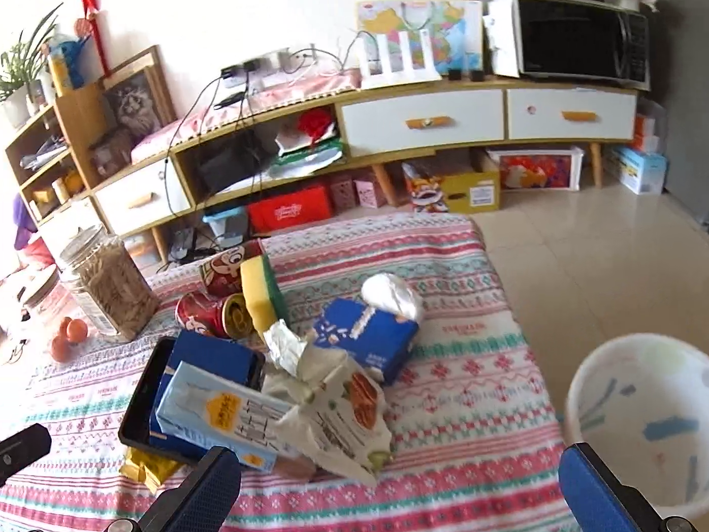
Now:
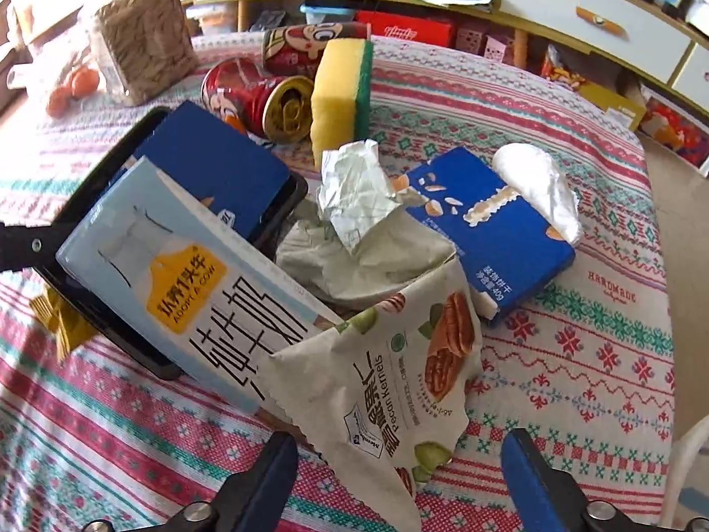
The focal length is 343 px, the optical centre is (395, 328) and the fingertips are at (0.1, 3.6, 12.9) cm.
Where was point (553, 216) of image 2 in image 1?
[400, 309]
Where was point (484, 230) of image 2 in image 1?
[363, 337]
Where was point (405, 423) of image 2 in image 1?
[355, 445]
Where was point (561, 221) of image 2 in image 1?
[406, 309]
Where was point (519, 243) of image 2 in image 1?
[384, 333]
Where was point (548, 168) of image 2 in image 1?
[388, 284]
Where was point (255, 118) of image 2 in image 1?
[219, 328]
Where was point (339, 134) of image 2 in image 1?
[269, 320]
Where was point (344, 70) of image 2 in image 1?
[256, 282]
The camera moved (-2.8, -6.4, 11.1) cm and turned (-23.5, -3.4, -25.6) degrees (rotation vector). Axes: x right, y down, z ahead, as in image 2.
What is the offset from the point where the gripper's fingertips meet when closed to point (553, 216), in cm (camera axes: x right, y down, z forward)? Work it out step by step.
Match in image 1: (400, 309)
Lens distortion: too large to triangulate
Estimated depth ≈ 15.1 cm
Right of the camera ≈ 7.8 cm
Down from the camera ≈ -5.6 cm
From the fingertips = (right, down, depth) − fingertips = (7.8, -5.6, 15.1) − (0.1, 3.6, 12.9) = (7.7, -9.2, 2.2) cm
If I closed now, would that point be between the fingertips? no
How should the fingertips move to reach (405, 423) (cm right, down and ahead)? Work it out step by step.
Match in image 1: (355, 445)
Lens distortion: small
Without the rotation = (355, 445) rotated by (23.5, 3.4, 25.6) degrees = (362, 281)
Parallax in y = 281 − 423 = -142 px
Pixels from centre = 281 − 328 = -47 px
Depth = (focal length × move down − pixels from centre × move ahead) / parallax = (343 × (-6.4) − (-47) × 11.1) / (-142) = (-2195.2 − (-521.7)) / (-142) = -1673.5 / (-142) = 11.8 cm
Right of the camera = (x − centre x) × depth / focal length = (405 − 395) × 11.8 / 343 = 0.3 cm
Down from the camera = (y − centre y) × depth / focal length = (423 − 328) × 11.8 / 343 = 3.3 cm
From the fingertips = (right, down, depth) − fingertips = (0.3, 3.3, 11.8) − (0.1, 3.6, 12.9) = (0.2, -0.3, -1.1) cm
If I closed now, would that point be between the fingertips? yes
